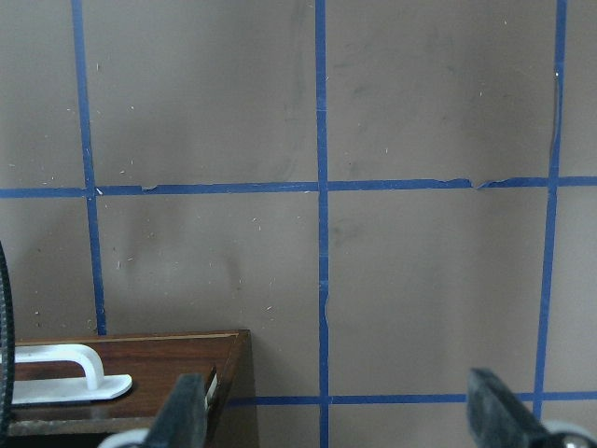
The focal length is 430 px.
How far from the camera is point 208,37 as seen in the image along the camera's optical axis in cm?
42.9

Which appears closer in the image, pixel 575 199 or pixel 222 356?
pixel 222 356

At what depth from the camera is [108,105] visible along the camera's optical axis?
44.0 cm

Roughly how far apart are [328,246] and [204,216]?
0.135 metres

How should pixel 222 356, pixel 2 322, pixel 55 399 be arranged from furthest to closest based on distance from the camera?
pixel 222 356, pixel 55 399, pixel 2 322

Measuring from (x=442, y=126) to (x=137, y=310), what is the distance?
37.6 centimetres

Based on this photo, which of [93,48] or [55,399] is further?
[93,48]

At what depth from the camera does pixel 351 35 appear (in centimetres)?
42.7

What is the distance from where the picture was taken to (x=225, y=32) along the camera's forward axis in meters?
0.428

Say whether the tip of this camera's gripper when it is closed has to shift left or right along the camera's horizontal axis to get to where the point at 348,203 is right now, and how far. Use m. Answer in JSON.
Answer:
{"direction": "right", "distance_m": 0.038}

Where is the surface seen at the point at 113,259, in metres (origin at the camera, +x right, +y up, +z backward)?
(-0.200, -0.036, -0.463)

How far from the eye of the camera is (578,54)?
16.79 inches

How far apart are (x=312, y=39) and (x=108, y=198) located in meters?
0.264

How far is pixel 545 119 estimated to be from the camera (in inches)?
17.16

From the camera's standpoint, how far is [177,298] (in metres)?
0.469

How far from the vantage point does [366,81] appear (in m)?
0.433

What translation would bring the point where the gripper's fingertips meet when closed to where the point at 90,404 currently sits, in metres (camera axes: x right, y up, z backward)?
(-0.180, -0.085, -0.184)

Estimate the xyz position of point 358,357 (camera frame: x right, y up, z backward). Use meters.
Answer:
(0.065, -0.145, -0.476)

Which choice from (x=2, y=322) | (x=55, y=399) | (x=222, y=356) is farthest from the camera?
(x=222, y=356)

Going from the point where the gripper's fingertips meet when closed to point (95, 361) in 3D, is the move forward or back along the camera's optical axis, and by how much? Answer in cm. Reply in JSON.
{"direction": "forward", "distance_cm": 18.5}

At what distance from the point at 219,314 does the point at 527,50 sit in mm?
414

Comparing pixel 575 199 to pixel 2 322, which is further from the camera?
pixel 575 199

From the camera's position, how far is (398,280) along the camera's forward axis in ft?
1.517

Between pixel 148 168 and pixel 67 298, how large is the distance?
0.557ft

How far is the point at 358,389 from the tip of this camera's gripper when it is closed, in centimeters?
34.8

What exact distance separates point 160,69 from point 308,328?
1.013ft

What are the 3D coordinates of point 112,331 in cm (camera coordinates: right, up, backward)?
(-20.6, -11.7, -47.6)
